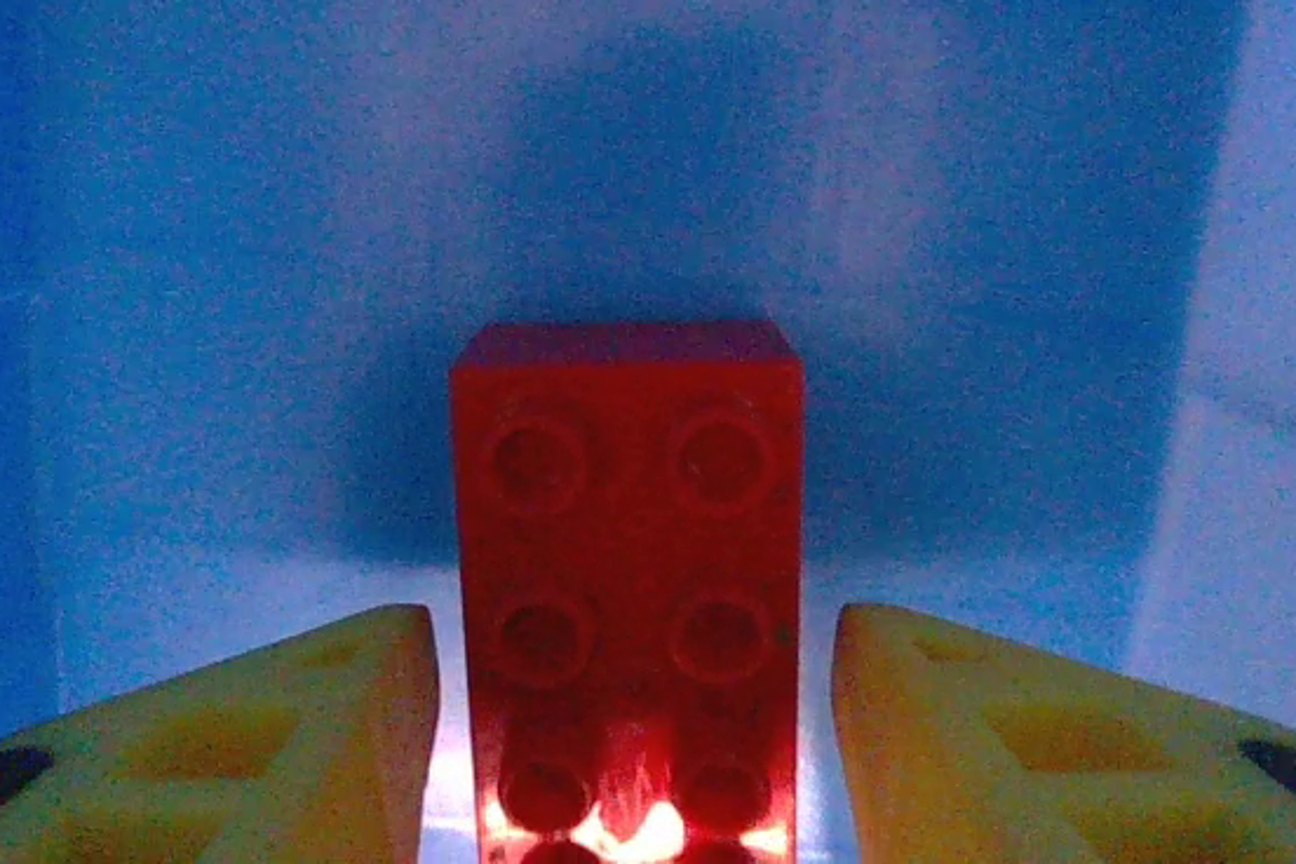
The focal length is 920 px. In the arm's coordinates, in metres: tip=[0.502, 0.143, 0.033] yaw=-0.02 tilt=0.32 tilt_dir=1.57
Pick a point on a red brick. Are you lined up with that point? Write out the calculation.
Red brick: pixel (625, 559)
Going straight down, the gripper lands at: (634, 651)
Gap right in the picture ≈ 0.000 m
Gap up in the picture ≈ 0.014 m
Picture right, in the arm's axes = (cos(yaw), sin(yaw)) = (cos(-0.02), sin(-0.02)) = (1.000, -0.020)
Picture up, in the arm's axes = (-sin(yaw), cos(yaw)) = (0.020, 1.000)
Move = gap right × picture right + gap up × picture up = 0.000 × (1.000, -0.020) + 0.014 × (0.020, 1.000) = (0.000, 0.014) m
Goal = tip + move = (0.502, 0.143) + (0.000, 0.014) = (0.502, 0.157) m
Length of the move = √(0.000² + 0.014²) = 0.014 m
Lined up (within 0.02 m)? 0.014 < 0.02, so yes
